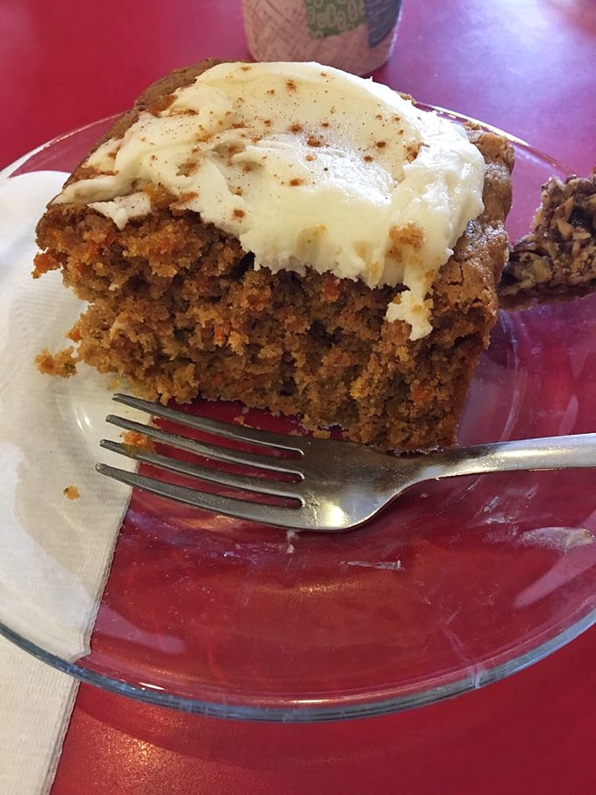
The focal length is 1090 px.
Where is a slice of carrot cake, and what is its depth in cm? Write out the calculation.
Location: (287, 251)
Edge pixels: (45, 216), (497, 279)
Apparent size = √((497 - 45)² + (279 - 216)²) = 456 px
Actual size ≈ 10.1 cm
Distance from the camera = focal length × actual size / apparent size = 1090 × 10.1 / 456 = 24.1 cm
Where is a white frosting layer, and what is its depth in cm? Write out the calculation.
Location: (304, 175)
Edge pixels: (104, 144), (479, 210)
Apparent size = √((479 - 104)² + (210 - 144)²) = 381 px
Actual size ≈ 8.3 cm
Distance from the camera = focal length × actual size / apparent size = 1090 × 8.3 / 381 = 23.7 cm
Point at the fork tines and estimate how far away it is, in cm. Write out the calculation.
Location: (209, 462)
Edge pixels: (103, 439), (298, 485)
Apparent size = √((298 - 103)² + (485 - 439)²) = 200 px
Actual size ≈ 4.3 cm
Distance from the camera = focal length × actual size / apparent size = 1090 × 4.3 / 200 = 23.4 cm
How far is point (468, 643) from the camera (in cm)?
20.4
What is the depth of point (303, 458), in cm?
23.8
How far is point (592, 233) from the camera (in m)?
0.258
